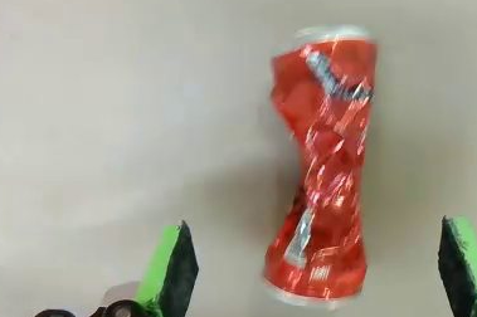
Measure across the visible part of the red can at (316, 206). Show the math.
True size ≈ 11.9 cm
Edges: (312, 299), (325, 35)
Size in the image = √((325 - 312)² + (299 - 35)²) = 264 px
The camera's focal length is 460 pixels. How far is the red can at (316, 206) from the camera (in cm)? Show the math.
Distance from the camera = focal length × true size / size in the image = 460 × 11.9 / 264 = 20.7 cm
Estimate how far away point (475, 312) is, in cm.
10.3
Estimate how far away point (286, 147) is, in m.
0.24
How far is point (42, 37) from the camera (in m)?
0.23
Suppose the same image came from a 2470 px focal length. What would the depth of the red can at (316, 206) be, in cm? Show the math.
Distance from the camera = focal length × true size / size in the image = 2470 × 11.9 / 264 = 111.3 cm
